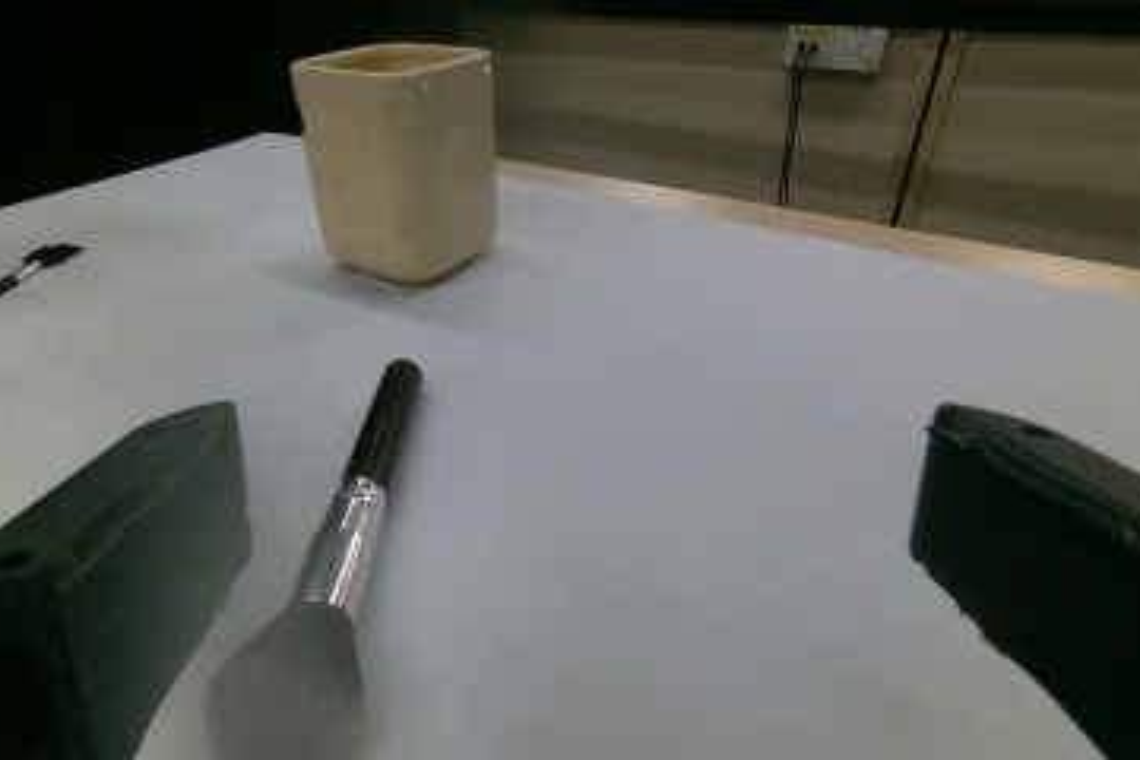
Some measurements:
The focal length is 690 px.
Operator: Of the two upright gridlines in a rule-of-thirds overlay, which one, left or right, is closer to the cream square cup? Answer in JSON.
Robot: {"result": "left"}
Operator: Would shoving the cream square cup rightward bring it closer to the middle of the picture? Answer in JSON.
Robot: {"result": "yes"}
